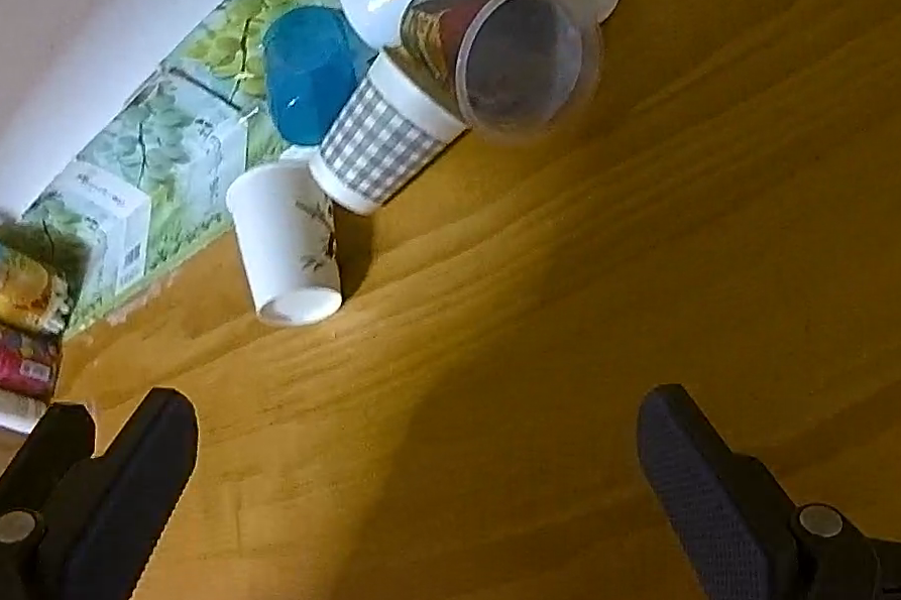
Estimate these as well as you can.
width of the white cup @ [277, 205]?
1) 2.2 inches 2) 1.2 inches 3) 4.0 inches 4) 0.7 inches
1)
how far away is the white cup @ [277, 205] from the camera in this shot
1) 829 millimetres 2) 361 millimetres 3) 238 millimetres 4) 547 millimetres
2)
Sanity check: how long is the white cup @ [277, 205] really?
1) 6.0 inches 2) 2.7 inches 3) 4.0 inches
3)
